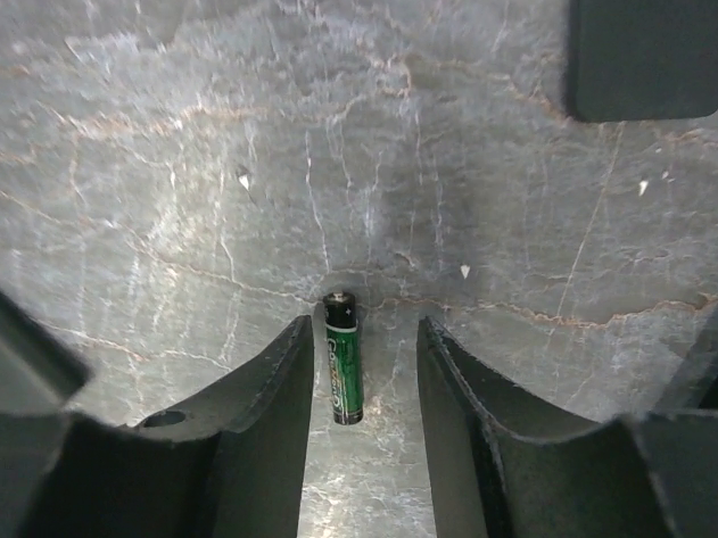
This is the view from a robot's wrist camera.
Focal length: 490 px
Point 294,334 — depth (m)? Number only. 0.123
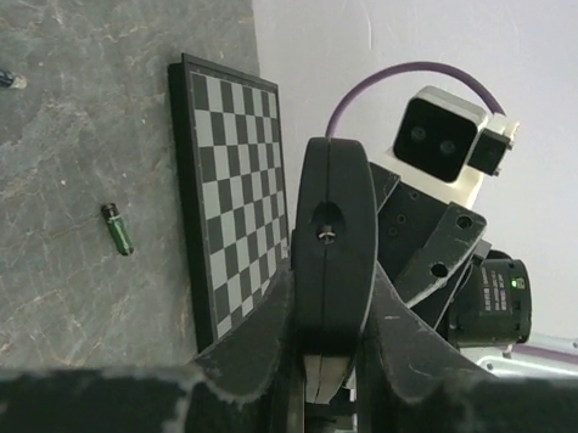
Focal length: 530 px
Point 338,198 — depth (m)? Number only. 0.091
